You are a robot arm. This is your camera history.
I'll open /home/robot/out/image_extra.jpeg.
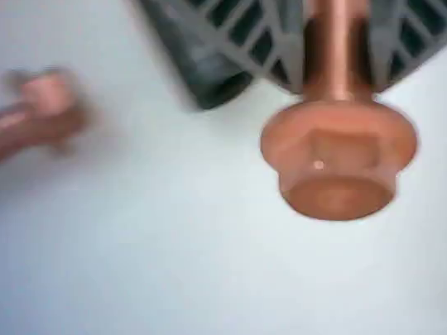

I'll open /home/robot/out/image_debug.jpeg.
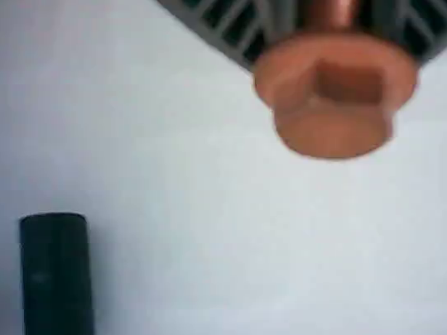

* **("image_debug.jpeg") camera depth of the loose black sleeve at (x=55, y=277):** 22.2 centimeters.
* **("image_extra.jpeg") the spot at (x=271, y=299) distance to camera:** 18.6 centimeters.
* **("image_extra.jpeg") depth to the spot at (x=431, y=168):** 16.2 centimeters.
